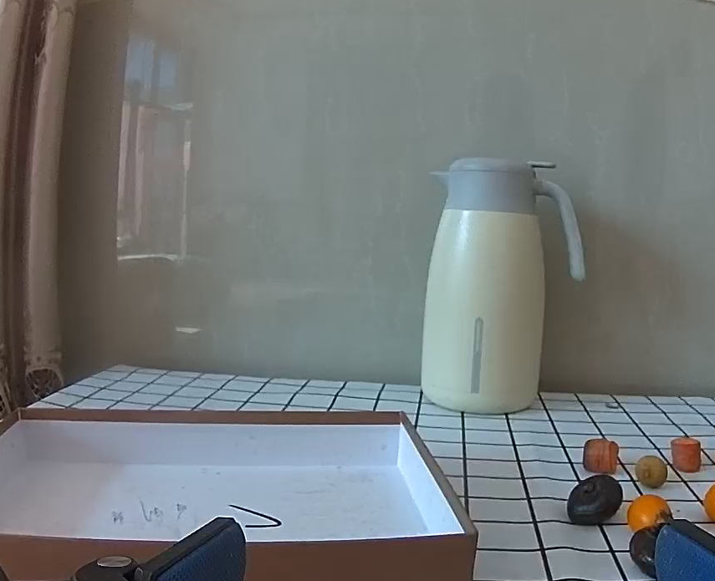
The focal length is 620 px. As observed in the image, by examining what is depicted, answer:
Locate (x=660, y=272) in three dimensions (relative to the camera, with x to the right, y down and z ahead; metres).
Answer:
(0.385, -0.030, 0.738)

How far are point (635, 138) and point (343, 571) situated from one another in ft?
2.174

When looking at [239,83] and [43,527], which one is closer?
[43,527]

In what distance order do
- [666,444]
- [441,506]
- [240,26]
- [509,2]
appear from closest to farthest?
[441,506] → [666,444] → [509,2] → [240,26]

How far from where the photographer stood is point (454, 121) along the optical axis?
2.516ft

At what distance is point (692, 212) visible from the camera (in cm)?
72.5

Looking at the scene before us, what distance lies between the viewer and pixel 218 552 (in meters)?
0.119

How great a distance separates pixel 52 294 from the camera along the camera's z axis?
806 mm

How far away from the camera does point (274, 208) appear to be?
2.656 feet

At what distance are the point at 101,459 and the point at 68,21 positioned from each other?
0.630m

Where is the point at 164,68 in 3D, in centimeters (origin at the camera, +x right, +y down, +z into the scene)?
(-27.9, -31.8, 82.2)

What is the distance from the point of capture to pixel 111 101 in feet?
2.745

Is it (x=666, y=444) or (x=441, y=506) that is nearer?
(x=441, y=506)

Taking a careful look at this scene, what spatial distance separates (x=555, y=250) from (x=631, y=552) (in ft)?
1.581

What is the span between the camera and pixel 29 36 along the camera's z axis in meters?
0.747

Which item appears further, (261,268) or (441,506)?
(261,268)

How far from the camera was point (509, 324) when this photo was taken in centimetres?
64.3

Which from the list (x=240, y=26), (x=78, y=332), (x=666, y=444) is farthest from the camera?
(x=78, y=332)

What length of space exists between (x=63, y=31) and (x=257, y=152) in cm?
34.7

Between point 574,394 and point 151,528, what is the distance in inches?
21.46

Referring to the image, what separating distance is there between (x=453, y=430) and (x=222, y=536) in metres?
0.509

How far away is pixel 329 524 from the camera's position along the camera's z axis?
39.5 centimetres

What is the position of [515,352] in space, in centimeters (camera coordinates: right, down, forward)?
(16.7, 6.5, 64.7)
